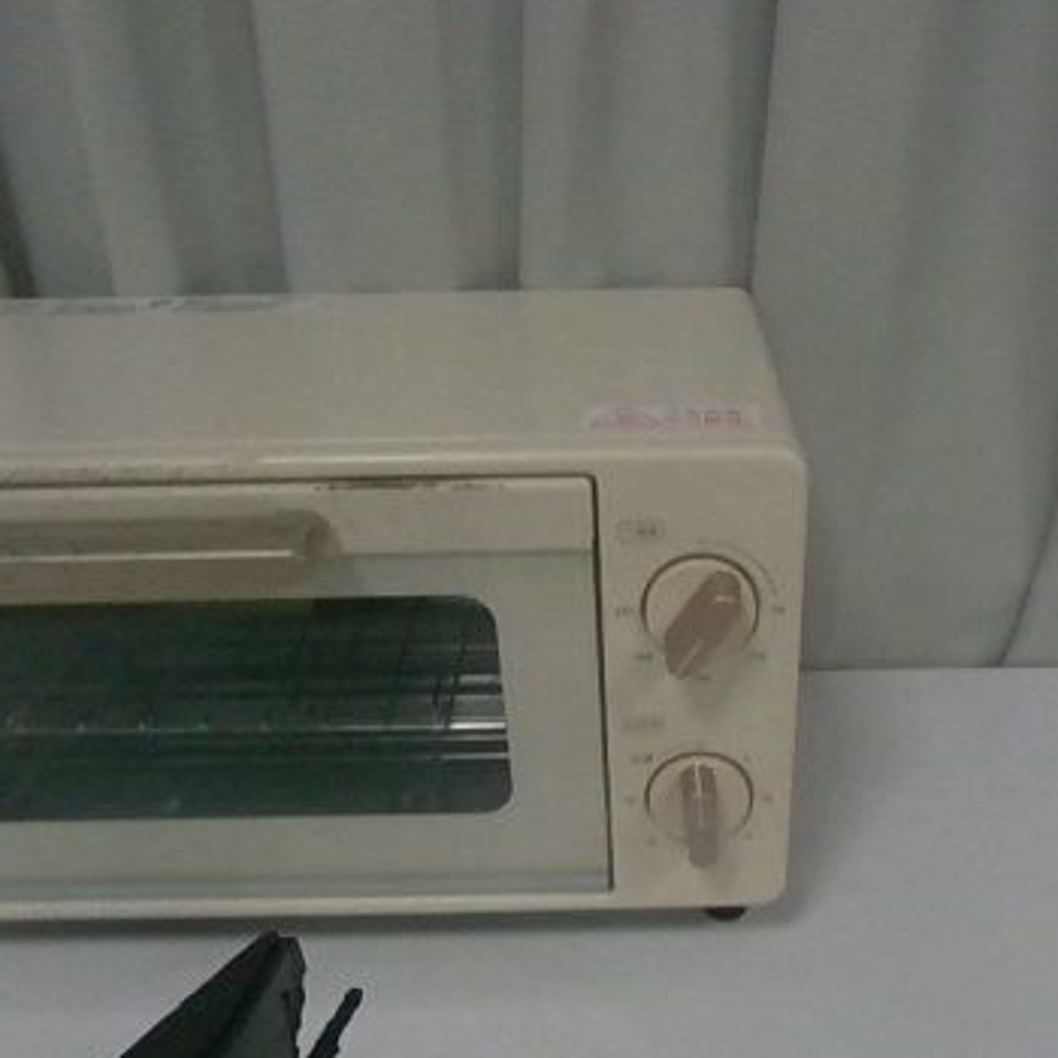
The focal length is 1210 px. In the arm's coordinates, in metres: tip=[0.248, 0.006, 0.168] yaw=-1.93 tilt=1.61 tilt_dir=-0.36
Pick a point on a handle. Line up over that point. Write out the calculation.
Handle: at (258, 551)
Going straight down, the gripper lands: below the image
Error right in the image: about -0.114 m
Error up in the image: about 0.225 m
Image right, in the arm's axes = (cos(yaw), sin(yaw)) = (cos(-1.93), sin(-1.93)) = (-0.352, -0.936)
Image up, in the arm's axes = (-sin(yaw), cos(yaw)) = (0.936, -0.352)
Move = error right * image right + error up * image up = -0.114 * (-0.352, -0.936) + 0.225 * (0.936, -0.352) = (0.251, 0.028) m
Goal = tip + move = (0.248, 0.006) + (0.251, 0.028) = (0.499, 0.034) m
Length of the move = sqrt(0.251^2 + 0.028^2) = 0.253 m
Lined up before moving (within 0.02 m)? 0.253 >= 0.02, so no
